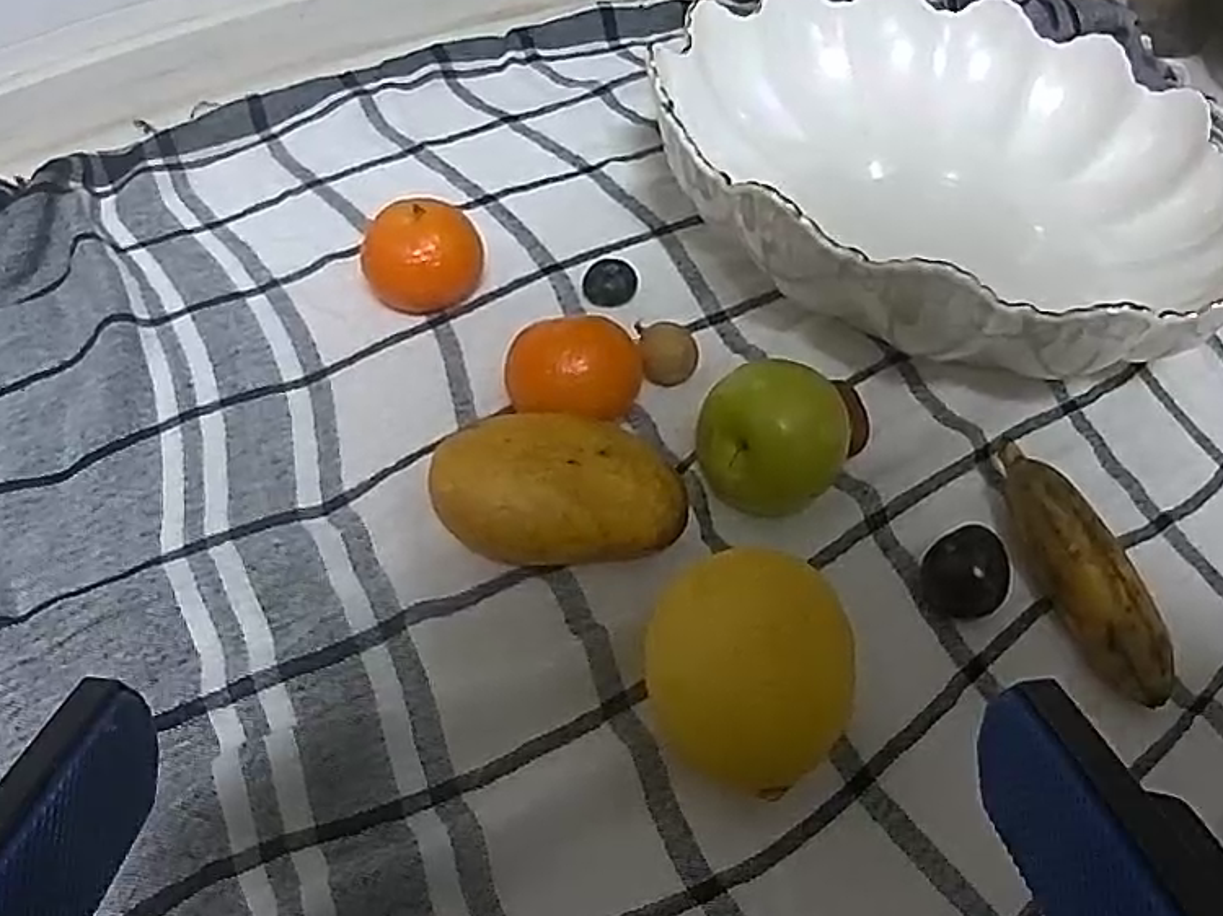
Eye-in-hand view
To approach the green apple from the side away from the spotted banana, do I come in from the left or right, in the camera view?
left
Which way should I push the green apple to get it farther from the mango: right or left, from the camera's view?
right
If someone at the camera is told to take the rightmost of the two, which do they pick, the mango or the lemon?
the lemon
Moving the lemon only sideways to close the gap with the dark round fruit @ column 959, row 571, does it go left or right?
right
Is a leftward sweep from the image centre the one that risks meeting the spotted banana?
no
